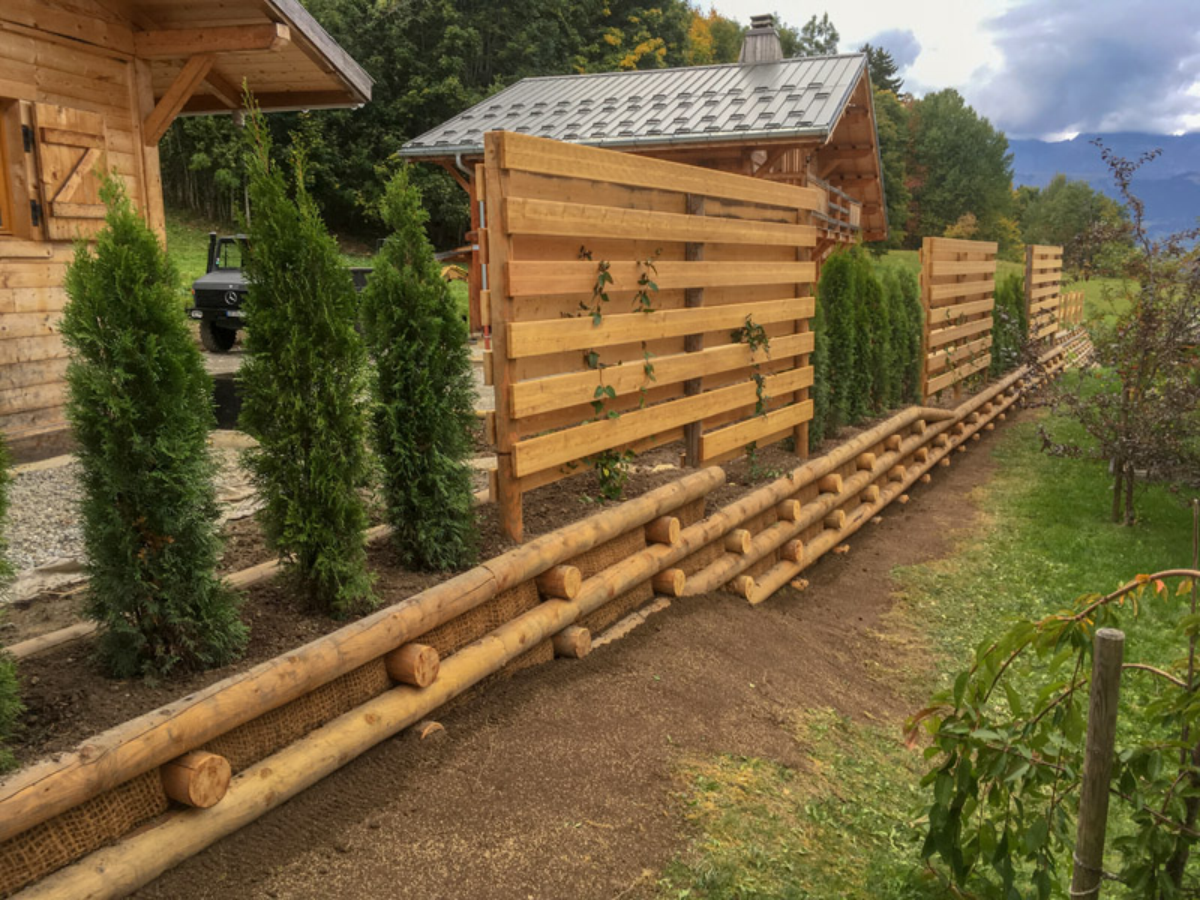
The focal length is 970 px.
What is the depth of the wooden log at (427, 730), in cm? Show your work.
Opposite edges: (417, 735), (443, 724)
Actual size ≈ 11.4 cm
Size in the image = √((443 - 417)² + (735 - 724)²) = 28 px
Depth = focal length · actual size / size in the image = 970 · 11.4 / 28 = 394.9 cm
